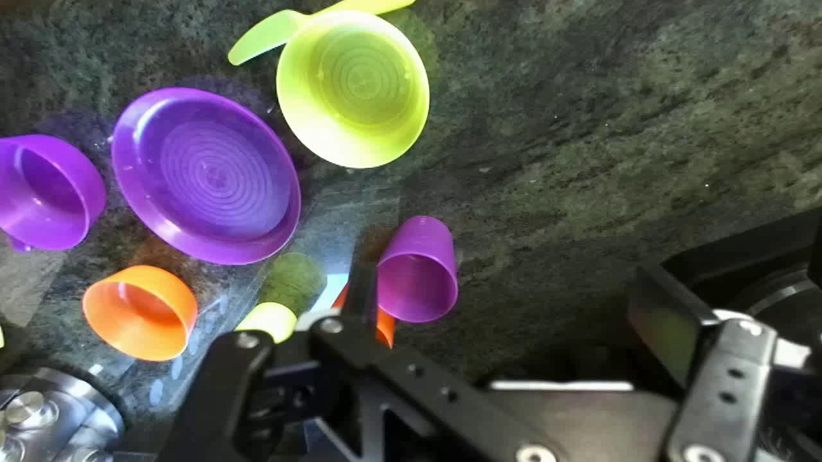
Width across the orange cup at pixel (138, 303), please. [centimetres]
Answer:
About 12.0cm.
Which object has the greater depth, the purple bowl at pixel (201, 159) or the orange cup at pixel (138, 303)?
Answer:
The orange cup.
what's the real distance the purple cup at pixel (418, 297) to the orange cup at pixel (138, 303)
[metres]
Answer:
About 0.365m.
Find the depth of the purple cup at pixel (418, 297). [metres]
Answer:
About 0.447m.
